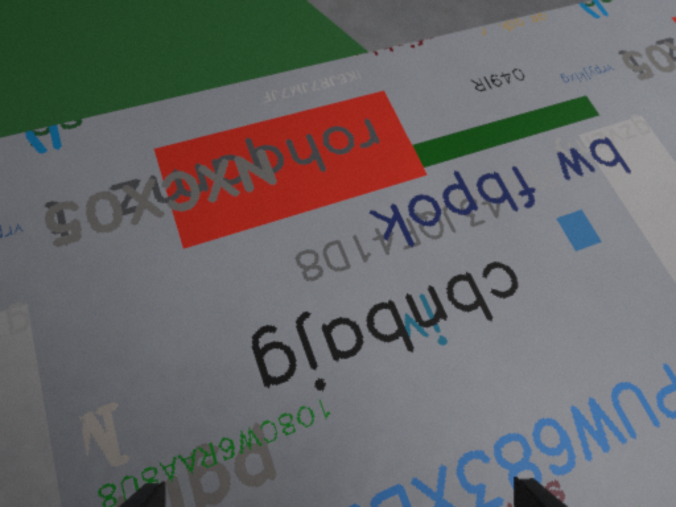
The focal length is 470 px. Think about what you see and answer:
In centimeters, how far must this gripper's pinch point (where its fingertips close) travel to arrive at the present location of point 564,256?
18.0

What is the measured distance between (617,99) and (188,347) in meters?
0.286

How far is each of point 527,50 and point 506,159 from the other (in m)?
0.085

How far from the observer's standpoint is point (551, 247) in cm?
24.8

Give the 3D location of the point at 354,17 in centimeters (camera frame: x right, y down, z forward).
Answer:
(4.3, -61.4, 123.5)

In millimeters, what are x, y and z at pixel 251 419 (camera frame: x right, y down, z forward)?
(-37, 71, 203)

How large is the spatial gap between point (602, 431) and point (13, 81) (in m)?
0.345

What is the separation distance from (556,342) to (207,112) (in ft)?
0.707

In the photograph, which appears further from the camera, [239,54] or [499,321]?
[239,54]

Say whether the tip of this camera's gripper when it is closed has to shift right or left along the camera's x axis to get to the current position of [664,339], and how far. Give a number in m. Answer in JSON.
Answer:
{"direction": "right", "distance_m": 0.161}

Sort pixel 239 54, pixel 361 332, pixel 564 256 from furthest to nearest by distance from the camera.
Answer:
pixel 239 54 → pixel 564 256 → pixel 361 332

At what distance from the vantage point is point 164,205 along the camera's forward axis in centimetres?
23.6

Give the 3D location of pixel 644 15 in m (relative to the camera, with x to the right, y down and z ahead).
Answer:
(0.208, -0.162, 0.322)

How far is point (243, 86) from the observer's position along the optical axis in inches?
10.55

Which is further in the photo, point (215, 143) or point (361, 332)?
point (215, 143)

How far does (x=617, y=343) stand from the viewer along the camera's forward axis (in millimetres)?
231

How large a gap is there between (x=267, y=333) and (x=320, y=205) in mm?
71

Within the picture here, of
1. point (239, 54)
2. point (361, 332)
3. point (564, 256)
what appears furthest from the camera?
point (239, 54)

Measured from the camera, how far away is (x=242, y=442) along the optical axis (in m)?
0.199

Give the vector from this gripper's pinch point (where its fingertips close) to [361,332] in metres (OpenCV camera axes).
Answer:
(0.010, -0.026, 0.097)

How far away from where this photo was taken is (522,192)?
259mm

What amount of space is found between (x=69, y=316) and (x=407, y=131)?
194 mm

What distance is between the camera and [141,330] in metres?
0.212

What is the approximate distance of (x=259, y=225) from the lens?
0.237 metres

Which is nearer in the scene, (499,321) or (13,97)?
(499,321)

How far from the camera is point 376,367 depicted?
0.709 feet
